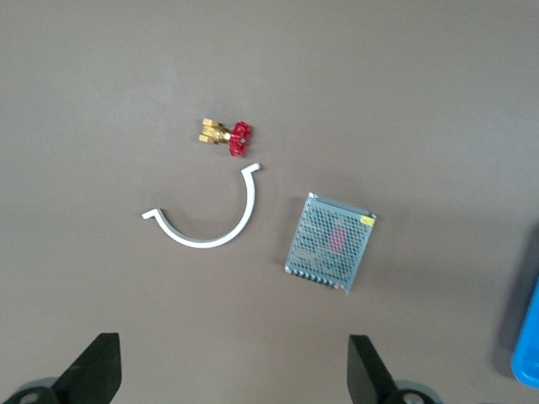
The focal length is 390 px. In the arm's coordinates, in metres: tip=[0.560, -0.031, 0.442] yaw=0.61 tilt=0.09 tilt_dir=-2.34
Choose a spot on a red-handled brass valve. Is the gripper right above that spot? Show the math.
Red-handled brass valve: pixel (228, 134)
Spot straight below the gripper: (276, 219)
Gap right in the picture ≈ -0.067 m
Gap up in the picture ≈ 0.131 m
Picture right, in the arm's axes = (cos(yaw), sin(yaw)) = (cos(0.61), sin(0.61)) = (0.820, 0.573)
Picture up, in the arm's axes = (-sin(yaw), cos(yaw)) = (-0.573, 0.820)
Move = gap right × picture right + gap up × picture up = -0.067 × (0.820, 0.573) + 0.131 × (-0.573, 0.820) = (-0.130, 0.069) m
Goal = tip + move = (0.560, -0.031) + (-0.130, 0.069) = (0.430, 0.038) m
Length of the move = √((-0.130)² + 0.069²) = 0.147 m
Lined up (within 0.02 m)? 0.147 ≥ 0.02, so no
